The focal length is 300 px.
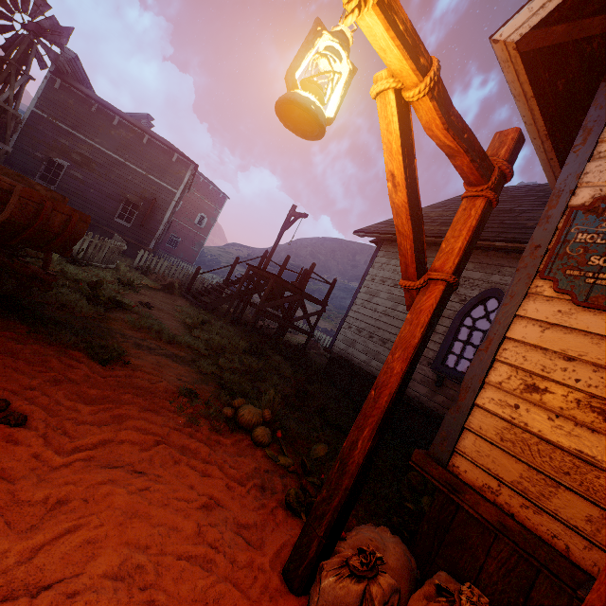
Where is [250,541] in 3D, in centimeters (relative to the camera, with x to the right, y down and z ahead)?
(-38, 172, 219)

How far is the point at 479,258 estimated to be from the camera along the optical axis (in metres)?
7.30

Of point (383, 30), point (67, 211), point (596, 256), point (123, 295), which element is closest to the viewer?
point (383, 30)

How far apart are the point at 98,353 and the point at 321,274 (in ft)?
216

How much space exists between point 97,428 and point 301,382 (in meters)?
3.60

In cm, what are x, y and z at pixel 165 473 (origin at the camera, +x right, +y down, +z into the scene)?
(-110, 136, 242)

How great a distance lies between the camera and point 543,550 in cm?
193

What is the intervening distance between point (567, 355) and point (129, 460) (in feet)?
11.4

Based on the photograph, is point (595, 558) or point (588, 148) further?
point (588, 148)

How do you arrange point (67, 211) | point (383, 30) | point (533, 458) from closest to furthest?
point (383, 30)
point (533, 458)
point (67, 211)

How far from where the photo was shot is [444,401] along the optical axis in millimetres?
6648

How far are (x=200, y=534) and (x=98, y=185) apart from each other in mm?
20956

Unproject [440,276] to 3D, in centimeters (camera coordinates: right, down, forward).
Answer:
(91, -17, 200)

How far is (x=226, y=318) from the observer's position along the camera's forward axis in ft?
35.6

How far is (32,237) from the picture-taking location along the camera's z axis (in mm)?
3373

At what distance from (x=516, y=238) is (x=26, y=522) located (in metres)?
8.12

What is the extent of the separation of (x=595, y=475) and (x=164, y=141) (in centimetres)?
2300

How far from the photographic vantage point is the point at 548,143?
376 centimetres

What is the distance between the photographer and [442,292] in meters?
2.00

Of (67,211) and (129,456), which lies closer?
(129,456)

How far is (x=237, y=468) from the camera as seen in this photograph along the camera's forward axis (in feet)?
9.67

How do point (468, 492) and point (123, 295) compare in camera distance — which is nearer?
point (468, 492)

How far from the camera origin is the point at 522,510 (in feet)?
7.05
